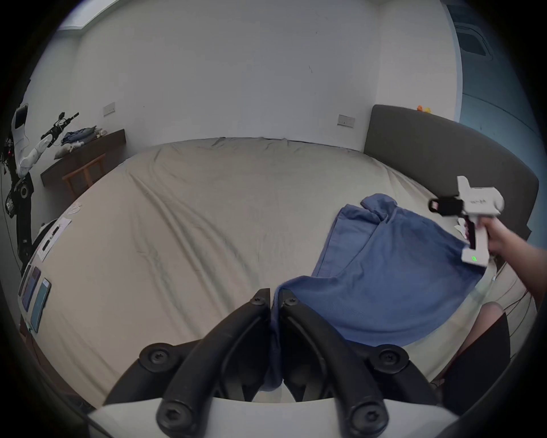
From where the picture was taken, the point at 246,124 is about 112.6 cm away.
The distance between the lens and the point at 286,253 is 29.5 cm.
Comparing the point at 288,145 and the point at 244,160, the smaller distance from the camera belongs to the point at 244,160.
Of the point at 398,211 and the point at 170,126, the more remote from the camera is the point at 170,126.
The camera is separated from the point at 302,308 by 7.9 cm.
